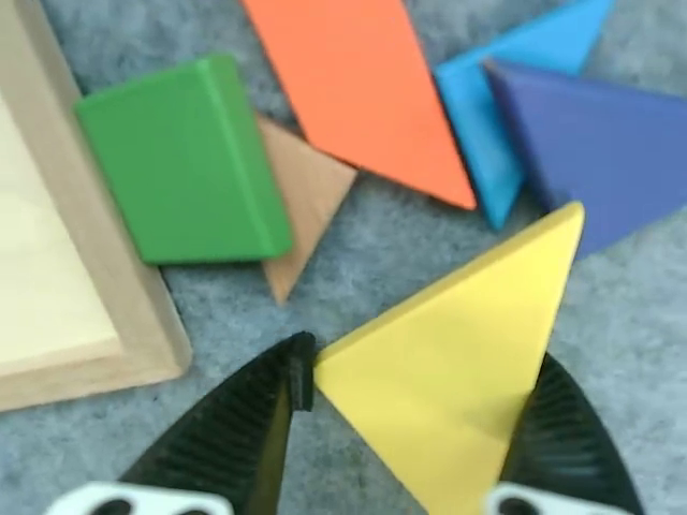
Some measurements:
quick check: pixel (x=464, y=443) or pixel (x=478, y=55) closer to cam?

pixel (x=478, y=55)

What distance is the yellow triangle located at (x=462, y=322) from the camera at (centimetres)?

9.8 centimeters

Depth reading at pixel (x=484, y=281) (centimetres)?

9.3 centimeters

